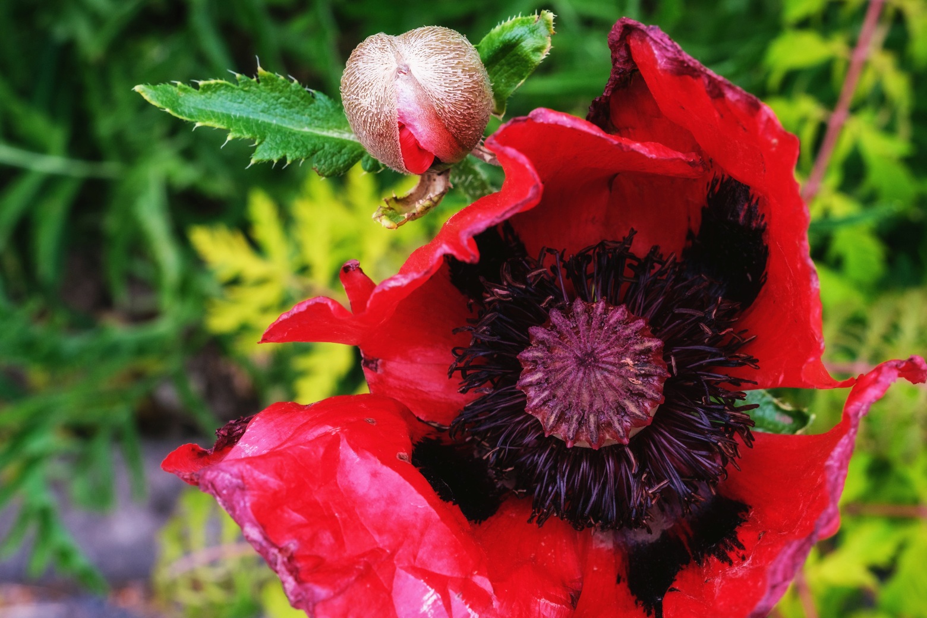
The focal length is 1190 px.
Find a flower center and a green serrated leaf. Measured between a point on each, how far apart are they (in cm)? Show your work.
Flower center: at (592, 374), depth ≈ 20.3 cm
Green serrated leaf: at (267, 119), depth ≈ 19.8 cm
Gap across the image ≈ 6.9 cm
Depth gap = 20.3 − 19.8 = 0.5 cm
Total distance = √(gap across the image² + depth gap²) = √(6.9² + 0.5²) = 6.9 cm
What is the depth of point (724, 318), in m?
0.21
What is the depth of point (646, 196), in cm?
21.0
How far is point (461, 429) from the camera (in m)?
0.21
